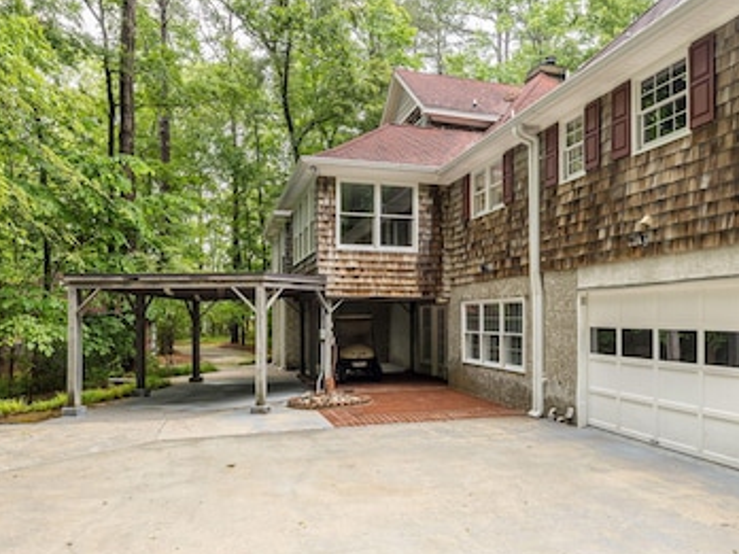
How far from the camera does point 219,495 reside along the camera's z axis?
17.3ft

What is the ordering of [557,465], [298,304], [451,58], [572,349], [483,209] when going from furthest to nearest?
[451,58] → [298,304] → [483,209] → [572,349] → [557,465]

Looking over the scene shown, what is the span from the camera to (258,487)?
552 cm

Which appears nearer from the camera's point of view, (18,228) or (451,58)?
(18,228)

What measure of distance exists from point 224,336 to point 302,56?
29.5 meters

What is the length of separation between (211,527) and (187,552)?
0.51m

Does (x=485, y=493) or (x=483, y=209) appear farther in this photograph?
(x=483, y=209)

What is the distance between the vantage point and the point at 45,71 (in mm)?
12594

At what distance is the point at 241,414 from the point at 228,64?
12904mm

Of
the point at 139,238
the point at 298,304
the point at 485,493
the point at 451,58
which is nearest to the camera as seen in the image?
the point at 485,493

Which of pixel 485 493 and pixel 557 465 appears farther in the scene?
pixel 557 465

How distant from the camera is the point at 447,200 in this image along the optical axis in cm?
1282

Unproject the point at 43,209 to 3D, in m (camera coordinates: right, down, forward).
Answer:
(-6.33, -1.27, 11.73)

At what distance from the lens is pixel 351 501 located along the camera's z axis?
16.3ft

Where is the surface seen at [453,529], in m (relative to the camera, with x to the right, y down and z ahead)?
(0.65, 1.93, 4.17)

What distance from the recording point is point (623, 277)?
730 cm

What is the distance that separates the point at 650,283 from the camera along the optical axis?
6.81 m

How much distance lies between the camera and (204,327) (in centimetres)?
4446

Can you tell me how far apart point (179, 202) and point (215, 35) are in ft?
26.1

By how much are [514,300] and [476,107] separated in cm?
861

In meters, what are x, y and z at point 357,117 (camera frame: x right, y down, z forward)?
(-0.36, -5.92, 22.19)

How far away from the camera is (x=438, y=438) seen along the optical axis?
7595 millimetres

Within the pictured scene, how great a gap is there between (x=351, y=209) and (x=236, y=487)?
8313mm
